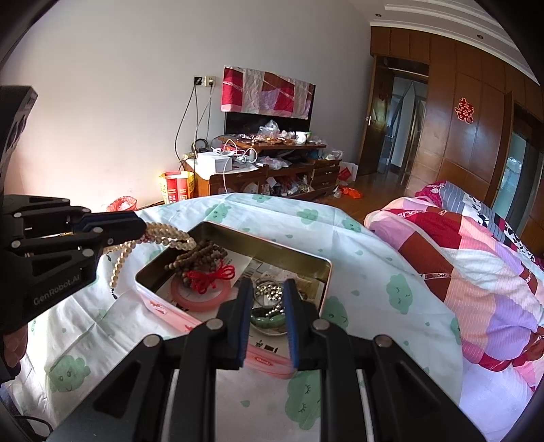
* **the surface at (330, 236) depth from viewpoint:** 0.37 m
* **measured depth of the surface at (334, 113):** 2.10 m
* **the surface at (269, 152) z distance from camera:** 1.55 m
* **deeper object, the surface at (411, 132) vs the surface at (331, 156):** The surface at (411, 132)
